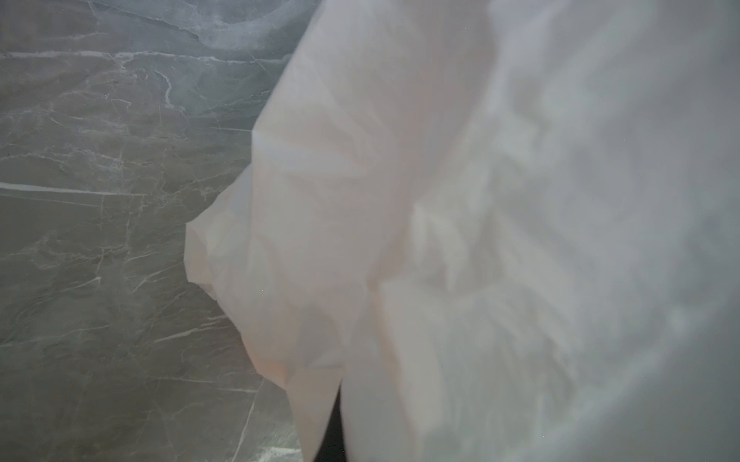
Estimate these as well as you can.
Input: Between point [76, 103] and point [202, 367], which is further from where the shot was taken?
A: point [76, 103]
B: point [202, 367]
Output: A
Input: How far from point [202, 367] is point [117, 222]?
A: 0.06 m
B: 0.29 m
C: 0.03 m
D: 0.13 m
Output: D
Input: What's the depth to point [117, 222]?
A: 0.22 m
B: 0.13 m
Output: A
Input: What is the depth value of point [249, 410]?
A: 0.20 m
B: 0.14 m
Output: A
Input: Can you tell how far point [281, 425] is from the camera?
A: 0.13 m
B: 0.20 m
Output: B
